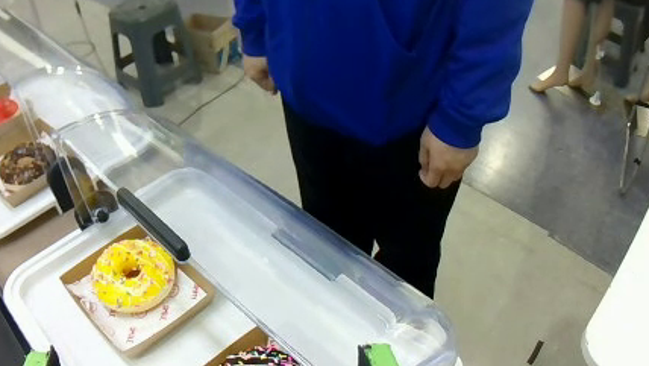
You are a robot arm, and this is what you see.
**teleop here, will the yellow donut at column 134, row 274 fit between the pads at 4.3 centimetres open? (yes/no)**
no

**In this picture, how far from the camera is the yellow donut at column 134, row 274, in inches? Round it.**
24 inches.

